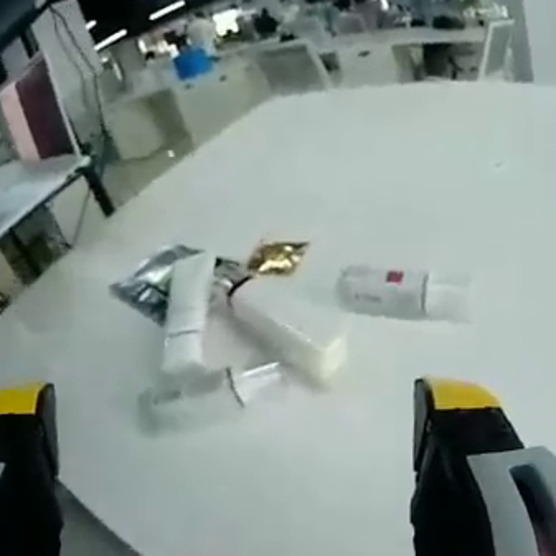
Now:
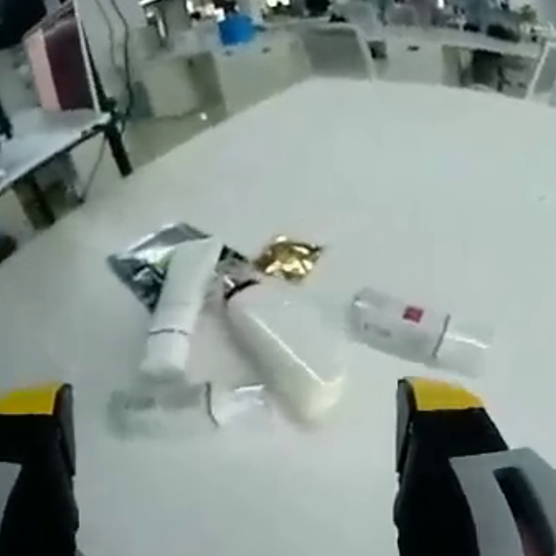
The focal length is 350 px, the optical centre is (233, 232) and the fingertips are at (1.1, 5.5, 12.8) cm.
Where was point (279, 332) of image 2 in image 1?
[281, 316]
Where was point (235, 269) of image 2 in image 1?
[231, 272]
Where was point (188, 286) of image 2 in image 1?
[193, 293]
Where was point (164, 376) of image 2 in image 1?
[184, 371]
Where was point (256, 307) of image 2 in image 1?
[256, 299]
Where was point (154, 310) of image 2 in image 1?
[164, 320]
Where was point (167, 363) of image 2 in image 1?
[186, 360]
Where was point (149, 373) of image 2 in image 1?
[170, 371]
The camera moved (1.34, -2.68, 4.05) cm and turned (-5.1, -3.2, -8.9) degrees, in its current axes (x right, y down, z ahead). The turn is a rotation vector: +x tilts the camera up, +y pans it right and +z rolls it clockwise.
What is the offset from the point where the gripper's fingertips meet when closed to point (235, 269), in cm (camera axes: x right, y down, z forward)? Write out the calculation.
Same point in image 1: (231, 272)
Lens distortion: small
With the camera's turn undone = (231, 272) rotated by (5.1, 3.2, 8.9) degrees = (247, 242)
Shift in y = 242 - 269 = -27 px
Pixels from centre = 242 - 232 = 10 px
Depth = (focal length · move down - pixels from centre · move ahead) / shift = (350 · (-2.68) - 10 · 4.05) / (-27) = (-938 - 40.5) / (-27) = -978.5 / (-27) = 36.2 cm
Right of the camera = (x - centre x) · depth / focal length = (235 - 233) · 36.2 / 350 = 0.2 cm
Down from the camera = (y - centre y) · depth / focal length = (269 - 232) · 36.2 / 350 = 3.8 cm
From the fingertips = (right, down, depth) - fingertips = (0.2, 3.8, 36.2) - (1.1, 5.5, 12.8) = (-0.9, -1.7, 23.4) cm
Is that point where the fingertips would close? no
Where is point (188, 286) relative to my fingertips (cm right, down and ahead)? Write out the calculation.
Same point in image 1: (193, 293)
Lens distortion: small
With the camera's turn undone = (193, 293) rotated by (5.1, 3.2, 8.9) degrees = (207, 256)
Shift in y = 256 - 286 = -30 px
Pixels from centre = 256 - 232 = 24 px
Depth = (focal length · move down - pixels from centre · move ahead) / shift = (350 · (-2.68) - 24 · 4.05) / (-30) = (-938 - 97.2) / (-30) = -1035.2 / (-30) = 34.5 cm
Right of the camera = (x - centre x) · depth / focal length = (188 - 233) · 34.5 / 350 = -4.4 cm
Down from the camera = (y - centre y) · depth / focal length = (286 - 232) · 34.5 / 350 = 5.3 cm
From the fingertips = (right, down, depth) - fingertips = (-4.4, 5.3, 34.5) - (1.1, 5.5, 12.8) = (-5.5, -0.2, 21.7) cm
Is that point where the fingertips would close? no
